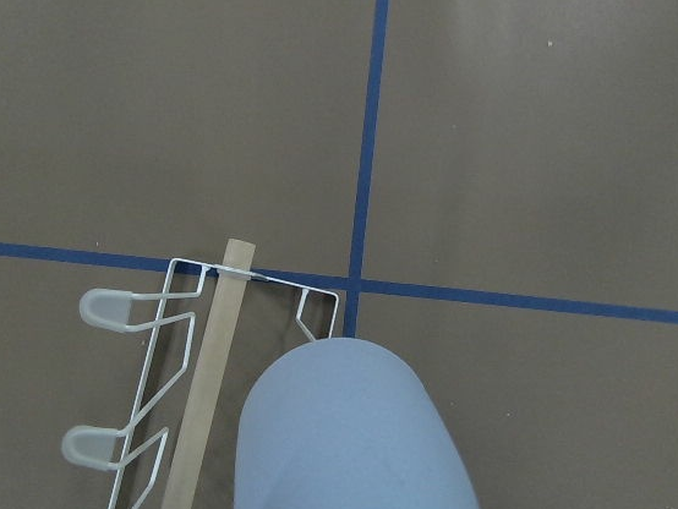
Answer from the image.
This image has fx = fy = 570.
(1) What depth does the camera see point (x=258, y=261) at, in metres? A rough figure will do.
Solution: 0.45 metres
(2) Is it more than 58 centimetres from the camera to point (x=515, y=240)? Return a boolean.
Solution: False
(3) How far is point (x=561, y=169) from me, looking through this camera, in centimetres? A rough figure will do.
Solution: 47 centimetres
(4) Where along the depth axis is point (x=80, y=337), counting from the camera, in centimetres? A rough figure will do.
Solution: 43 centimetres
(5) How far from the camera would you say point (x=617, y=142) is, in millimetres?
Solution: 470 millimetres
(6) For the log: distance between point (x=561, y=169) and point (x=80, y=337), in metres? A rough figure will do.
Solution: 0.40 metres
